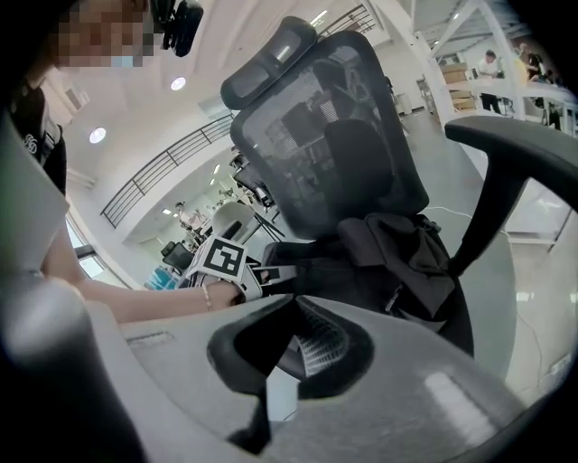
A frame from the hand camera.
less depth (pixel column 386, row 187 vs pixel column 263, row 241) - pixel column 386, row 187
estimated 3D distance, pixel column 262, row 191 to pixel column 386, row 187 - 5.8 feet
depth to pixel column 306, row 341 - 0.3 feet
